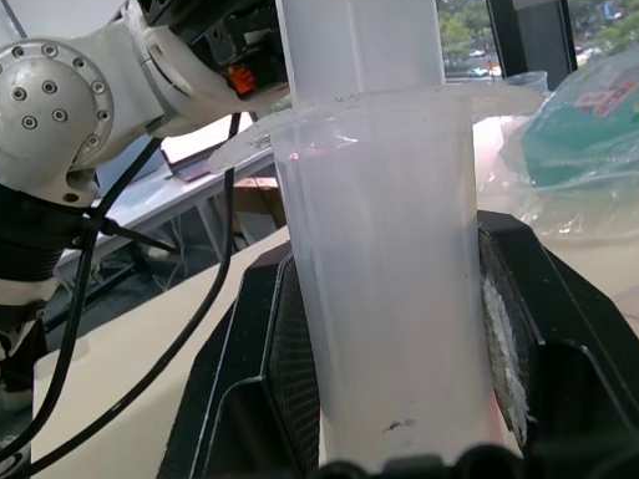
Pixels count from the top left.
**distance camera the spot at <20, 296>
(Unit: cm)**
23

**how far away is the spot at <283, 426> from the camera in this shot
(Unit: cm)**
6

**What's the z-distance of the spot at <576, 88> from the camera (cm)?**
48

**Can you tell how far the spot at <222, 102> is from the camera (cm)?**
18

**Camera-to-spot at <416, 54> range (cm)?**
8

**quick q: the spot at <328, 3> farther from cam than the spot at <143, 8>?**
No

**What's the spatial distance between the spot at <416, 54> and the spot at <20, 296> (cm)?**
22

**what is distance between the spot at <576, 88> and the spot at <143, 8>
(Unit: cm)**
48

